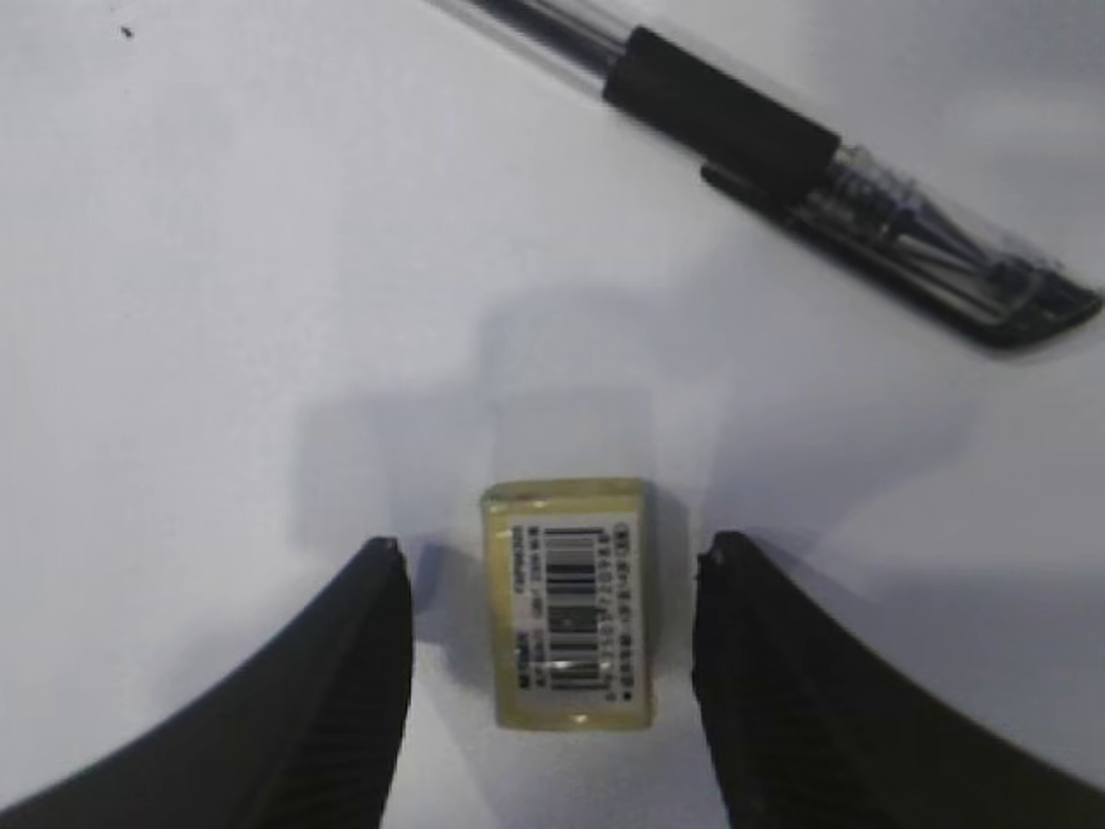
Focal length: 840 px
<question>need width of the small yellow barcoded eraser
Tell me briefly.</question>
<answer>I'd put it at 2.2 centimetres.</answer>
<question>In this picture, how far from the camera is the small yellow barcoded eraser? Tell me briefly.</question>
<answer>Somewhere near 11.4 centimetres.</answer>
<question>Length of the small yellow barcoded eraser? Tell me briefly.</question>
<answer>About 3.4 centimetres, I think.</answer>
